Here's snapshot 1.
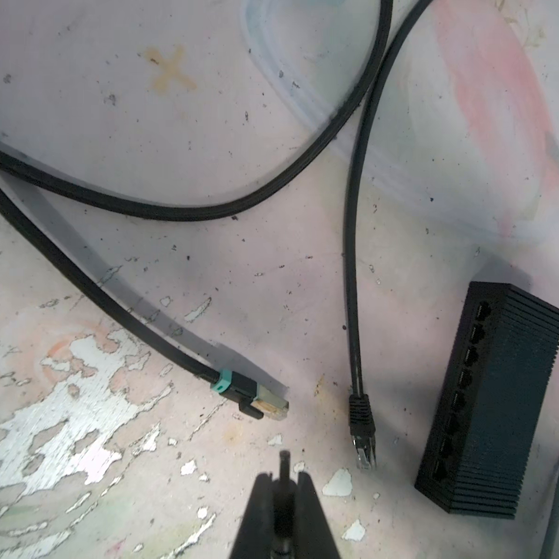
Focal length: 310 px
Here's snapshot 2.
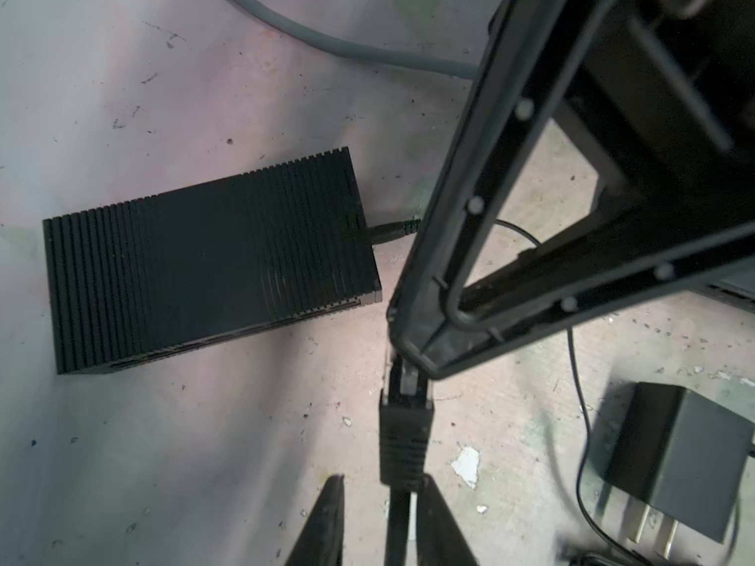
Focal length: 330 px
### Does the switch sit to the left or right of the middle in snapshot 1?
right

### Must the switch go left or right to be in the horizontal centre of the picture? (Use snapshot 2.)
right

